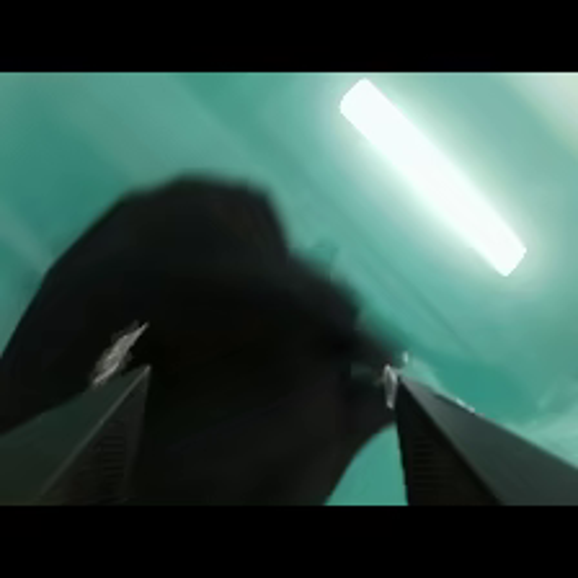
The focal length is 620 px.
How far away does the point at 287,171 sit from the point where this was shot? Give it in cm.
The distance between the lens and the point at 287,171 is 45.9 centimeters.
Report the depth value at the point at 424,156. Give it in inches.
In this image, the depth of the point at 424,156 is roughly 19.6 inches.
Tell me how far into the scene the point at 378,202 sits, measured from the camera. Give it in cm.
The point at 378,202 has a depth from the camera of 47.9 centimeters.
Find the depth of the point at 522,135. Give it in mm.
From the lens, the point at 522,135 is about 521 millimeters away.
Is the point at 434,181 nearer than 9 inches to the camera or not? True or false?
False
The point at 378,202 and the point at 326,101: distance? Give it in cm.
The point at 326,101 lies at a distance from the point at 378,202 of about 8.7 centimeters.
